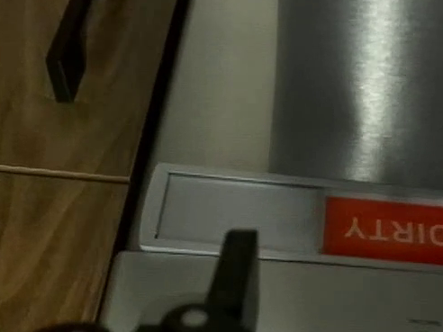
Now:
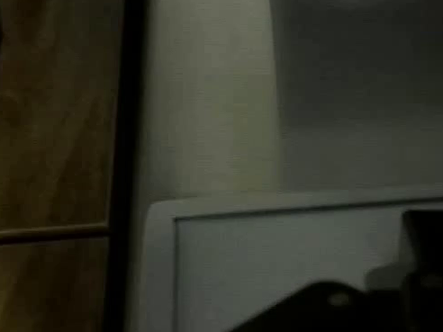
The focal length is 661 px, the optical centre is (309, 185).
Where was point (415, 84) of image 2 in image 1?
[314, 129]
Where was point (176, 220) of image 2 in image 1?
[169, 174]
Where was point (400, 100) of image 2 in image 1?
[303, 136]
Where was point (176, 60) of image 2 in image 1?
[186, 96]
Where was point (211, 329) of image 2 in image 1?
[179, 226]
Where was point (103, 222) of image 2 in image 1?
[128, 177]
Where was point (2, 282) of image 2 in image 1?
[67, 198]
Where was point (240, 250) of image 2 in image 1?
[201, 193]
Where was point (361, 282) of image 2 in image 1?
[260, 218]
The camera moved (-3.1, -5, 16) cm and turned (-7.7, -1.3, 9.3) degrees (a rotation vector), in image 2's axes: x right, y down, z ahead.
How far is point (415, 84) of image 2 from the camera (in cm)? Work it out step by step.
Match in image 1: (314, 129)
Lens distortion: small
Corrected for the turn = (314, 129) rotated by (7.7, 1.3, -9.3) degrees = (313, 37)
Shift in x = 313 - 415 = -102 px
Pixels from centre = 313 - 309 = 4 px
Depth = (focal length * move right - pixels from centre * move ahead) / shift = (661 * (-3.1) - 4 * 16) / (-102) = (-2049.1 - 64) / (-102) = -2113.1 / (-102) = 20.7 cm
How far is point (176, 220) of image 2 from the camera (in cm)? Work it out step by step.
Match in image 1: (169, 174)
Lens distortion: small
Corrected for the turn = (169, 174) rotated by (7.7, 1.3, -9.3) degrees = (176, 107)
Shift in y = 107 - 220 = -113 px
Pixels from centre = 107 - 185 = -78 px
Depth = (focal length * move down - pixels from centre * move ahead) / shift = (661 * (-5) - (-78) * 16) / (-113) = (-3305 - (-1248)) / (-113) = -2057 / (-113) = 18.2 cm
